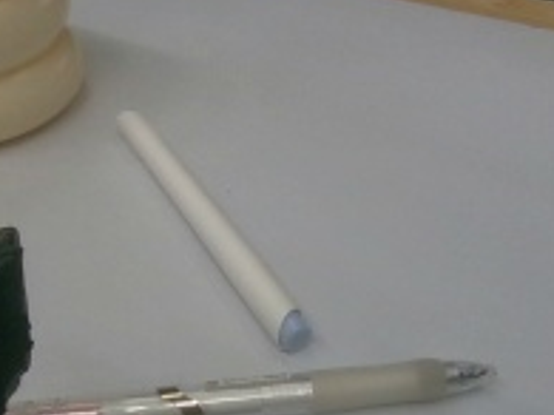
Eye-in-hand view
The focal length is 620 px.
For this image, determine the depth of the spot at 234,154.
27cm
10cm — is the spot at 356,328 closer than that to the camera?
no
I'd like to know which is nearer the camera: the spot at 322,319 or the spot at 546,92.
the spot at 322,319
